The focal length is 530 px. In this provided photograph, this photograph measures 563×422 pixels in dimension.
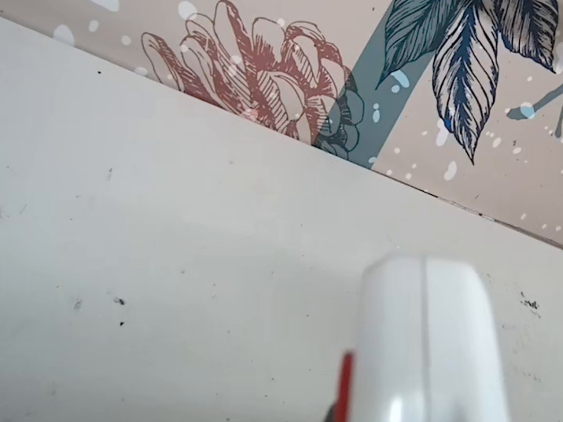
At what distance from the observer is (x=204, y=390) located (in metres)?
0.36

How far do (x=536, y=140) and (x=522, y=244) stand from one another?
5.55 inches

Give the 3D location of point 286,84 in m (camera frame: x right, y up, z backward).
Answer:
(0.009, 0.140, -0.622)

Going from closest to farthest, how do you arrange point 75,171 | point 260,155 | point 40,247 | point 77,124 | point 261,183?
point 40,247 → point 75,171 → point 77,124 → point 261,183 → point 260,155

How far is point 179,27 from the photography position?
0.57 m

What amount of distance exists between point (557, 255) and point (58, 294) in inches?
26.23

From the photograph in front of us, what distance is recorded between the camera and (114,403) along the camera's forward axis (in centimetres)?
33.5

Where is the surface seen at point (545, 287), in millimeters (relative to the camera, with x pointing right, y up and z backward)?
(347, -96, -663)

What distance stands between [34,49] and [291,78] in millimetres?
247

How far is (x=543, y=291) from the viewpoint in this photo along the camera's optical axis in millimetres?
651

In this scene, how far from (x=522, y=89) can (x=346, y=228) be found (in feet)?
1.03

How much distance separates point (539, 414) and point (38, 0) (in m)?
0.60

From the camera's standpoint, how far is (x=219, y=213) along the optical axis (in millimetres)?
476

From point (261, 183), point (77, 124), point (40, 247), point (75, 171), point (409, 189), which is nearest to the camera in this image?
point (40, 247)

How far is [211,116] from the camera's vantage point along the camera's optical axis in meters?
0.57

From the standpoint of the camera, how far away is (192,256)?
431 millimetres

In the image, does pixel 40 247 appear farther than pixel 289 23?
No

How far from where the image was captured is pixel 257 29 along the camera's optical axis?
0.58 m

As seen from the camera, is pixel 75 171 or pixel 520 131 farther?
pixel 520 131

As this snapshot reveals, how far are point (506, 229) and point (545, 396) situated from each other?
0.872ft

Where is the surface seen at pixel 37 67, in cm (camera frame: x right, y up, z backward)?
(-19.9, 11.8, -49.6)

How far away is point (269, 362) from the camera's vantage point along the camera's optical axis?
39.6cm
